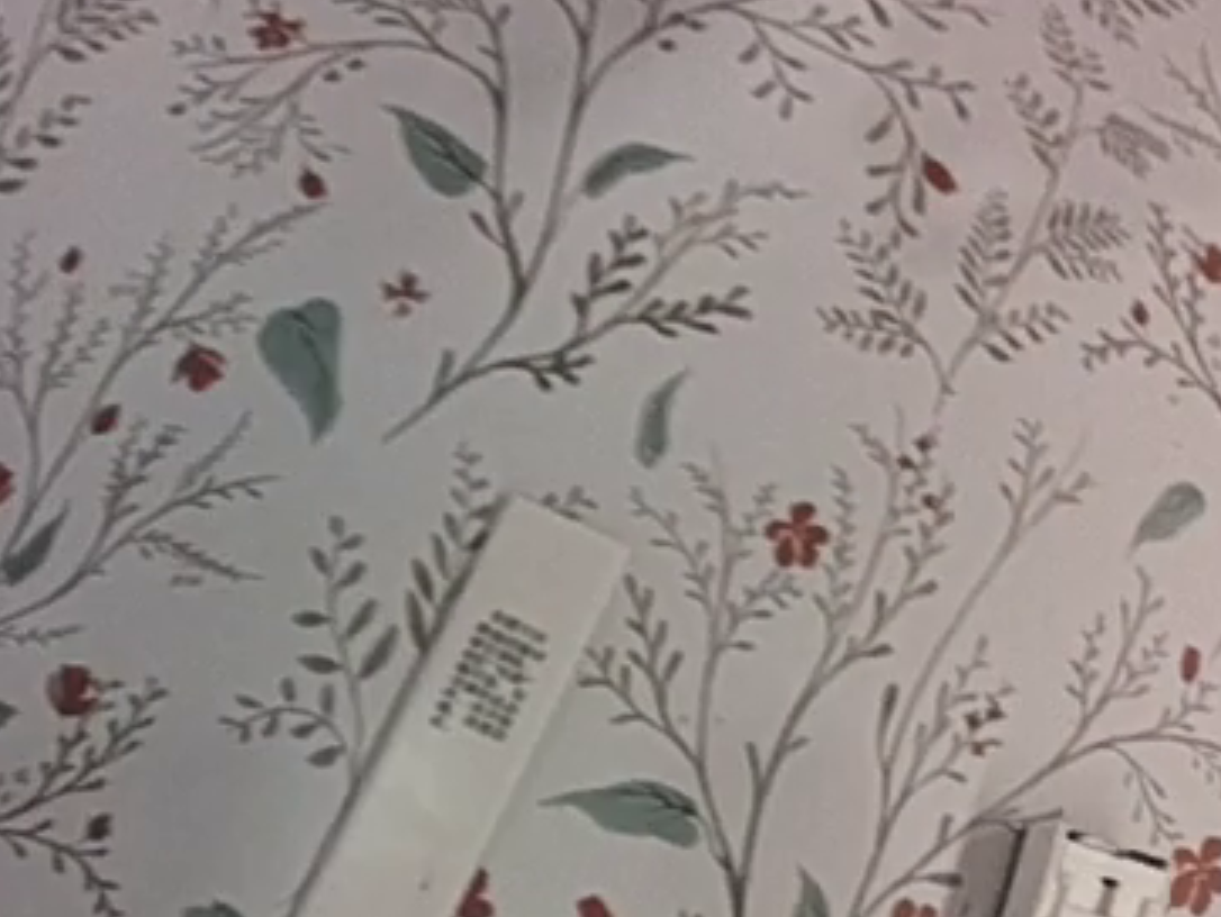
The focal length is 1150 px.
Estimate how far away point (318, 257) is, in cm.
25.6
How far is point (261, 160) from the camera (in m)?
0.26
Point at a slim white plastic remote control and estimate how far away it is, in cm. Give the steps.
Pixel: (473, 716)
Endpoints: (348, 809), (471, 872)
Apparent span = √((471 − 348)² + (872 − 809)²) = 138 px
Physical span ≈ 2.8 cm
Depth = focal length × physical span / apparent span = 1150 × 2.8 / 138 = 23.3 cm
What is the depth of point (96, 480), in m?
0.25
